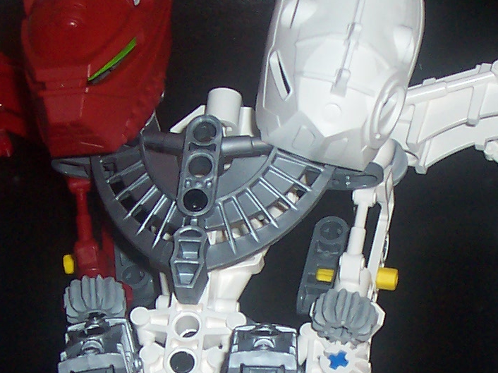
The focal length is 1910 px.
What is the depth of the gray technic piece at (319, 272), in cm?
41.8
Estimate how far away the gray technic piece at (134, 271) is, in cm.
41.6
